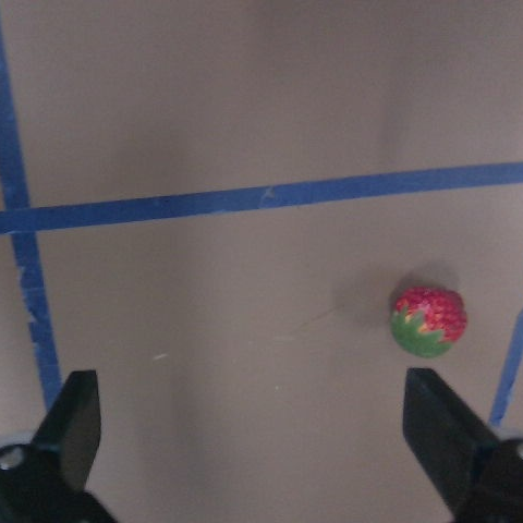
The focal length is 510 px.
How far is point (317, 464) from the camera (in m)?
0.284
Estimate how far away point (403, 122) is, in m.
0.207
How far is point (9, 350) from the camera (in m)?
0.223
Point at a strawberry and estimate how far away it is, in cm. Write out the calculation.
Location: (428, 318)
Edge pixels: (425, 357), (432, 287)
Apparent size = sqrt((432 - 425)^2 + (357 - 287)^2) = 70 px
True size: about 3.1 cm
Distance from the camera = focal length * true size / apparent size = 510 * 3.1 / 70 = 22.6 cm
